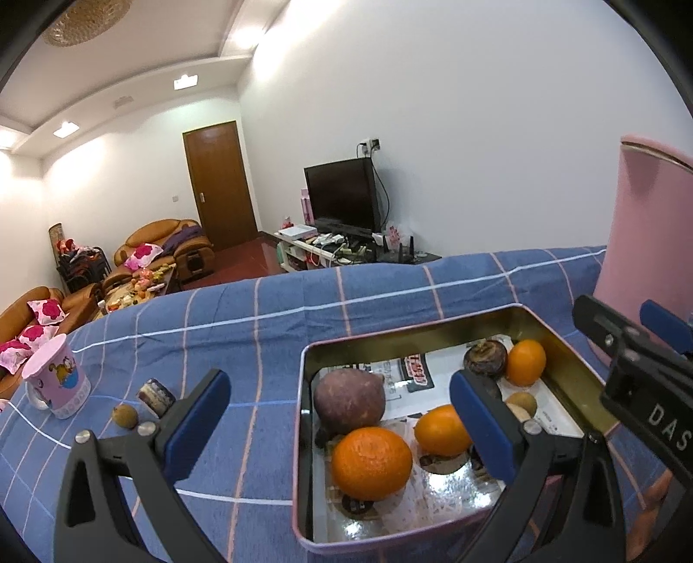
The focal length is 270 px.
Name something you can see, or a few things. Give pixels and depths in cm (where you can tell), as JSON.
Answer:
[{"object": "pink cup", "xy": [56, 381]}, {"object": "purple fruit", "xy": [348, 405], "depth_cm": 14.9}]

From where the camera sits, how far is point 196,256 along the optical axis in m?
2.83

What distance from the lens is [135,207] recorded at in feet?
9.71

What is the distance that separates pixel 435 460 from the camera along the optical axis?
0.466 feet

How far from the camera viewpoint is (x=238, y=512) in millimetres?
120

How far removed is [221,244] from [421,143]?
3.65 meters

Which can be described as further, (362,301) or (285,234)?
(285,234)

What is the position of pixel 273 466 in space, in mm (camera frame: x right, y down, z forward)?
(-46, 120, 155)

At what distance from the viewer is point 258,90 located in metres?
2.51

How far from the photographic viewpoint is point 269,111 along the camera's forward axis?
2448 mm

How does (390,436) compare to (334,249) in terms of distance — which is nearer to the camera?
(390,436)

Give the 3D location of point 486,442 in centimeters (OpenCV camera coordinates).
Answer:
(5.0, 5.0, 7.0)

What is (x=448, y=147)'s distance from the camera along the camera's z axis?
1023 mm

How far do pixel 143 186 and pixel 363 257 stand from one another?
12.277 feet

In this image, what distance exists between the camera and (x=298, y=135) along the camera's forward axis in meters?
2.14

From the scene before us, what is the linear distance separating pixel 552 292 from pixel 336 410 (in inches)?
10.39

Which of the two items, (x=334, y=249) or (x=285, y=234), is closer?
(x=334, y=249)

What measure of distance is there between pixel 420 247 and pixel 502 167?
67.6 centimetres
